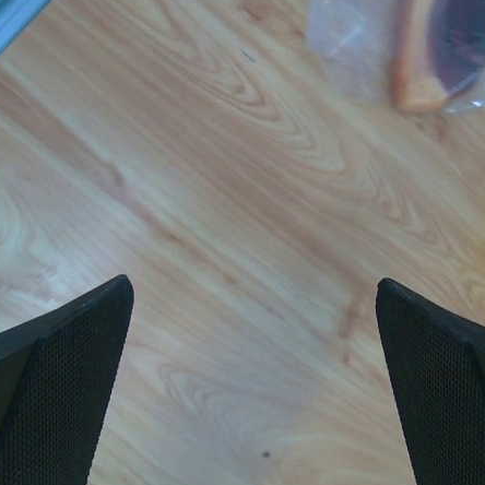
Question: Relative to where the hand is now, is the long maroon meat slice seen at (444, 39) left or right?
Answer: right

Question: Would the gripper still be short of the long maroon meat slice seen at (444, 39) after advancing 20cm in the direction it points?
Answer: yes

